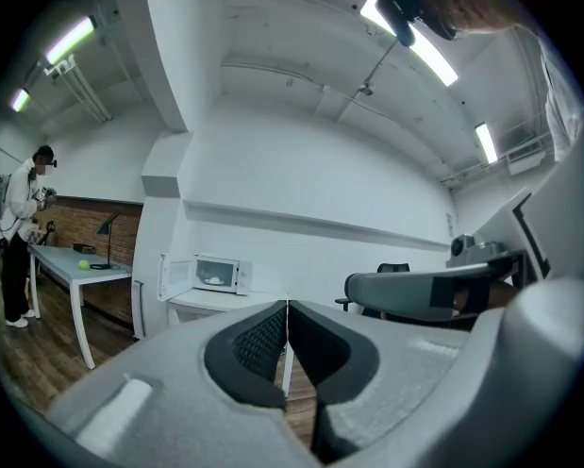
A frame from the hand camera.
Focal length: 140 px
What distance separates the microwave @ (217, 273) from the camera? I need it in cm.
98

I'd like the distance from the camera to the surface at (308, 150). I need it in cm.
153

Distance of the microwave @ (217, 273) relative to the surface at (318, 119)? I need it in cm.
226

